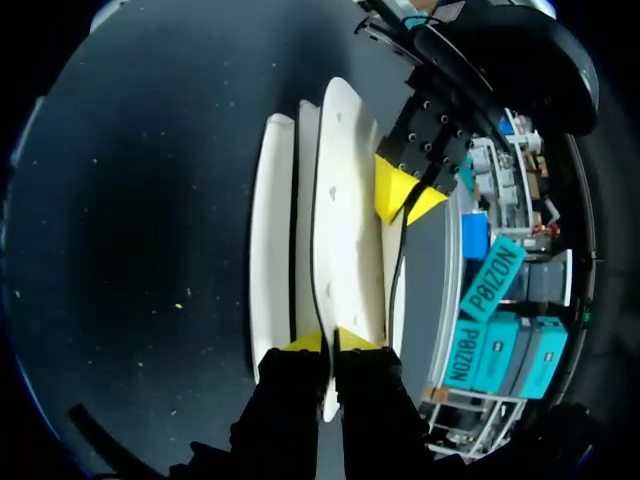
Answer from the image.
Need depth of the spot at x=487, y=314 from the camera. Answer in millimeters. 681 mm or so.
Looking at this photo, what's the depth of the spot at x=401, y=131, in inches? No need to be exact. About 4 in.
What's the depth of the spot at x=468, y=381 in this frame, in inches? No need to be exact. I'd estimate 28 in.
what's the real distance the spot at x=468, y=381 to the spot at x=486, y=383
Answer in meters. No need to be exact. It comes to 0.10 m.
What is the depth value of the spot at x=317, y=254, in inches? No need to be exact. Roughly 4 in.
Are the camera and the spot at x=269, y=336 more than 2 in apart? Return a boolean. True
